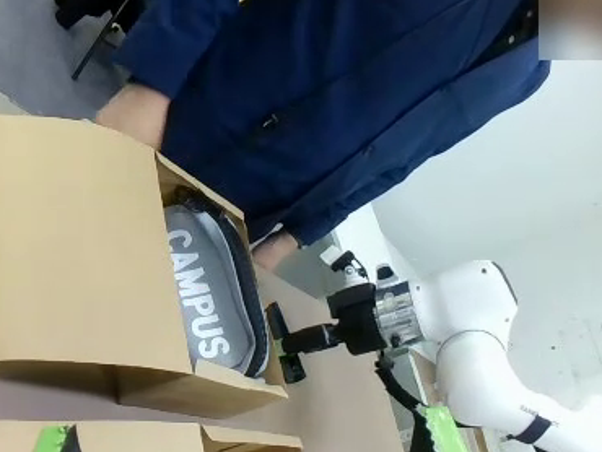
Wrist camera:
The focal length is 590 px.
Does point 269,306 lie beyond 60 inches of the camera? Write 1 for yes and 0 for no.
0
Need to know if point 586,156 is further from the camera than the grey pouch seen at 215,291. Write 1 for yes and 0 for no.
1
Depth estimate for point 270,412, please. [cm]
around 73.5 centimetres
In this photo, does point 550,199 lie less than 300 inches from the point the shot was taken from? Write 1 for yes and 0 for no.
1
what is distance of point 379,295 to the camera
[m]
around 0.770 metres
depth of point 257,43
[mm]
around 779 millimetres
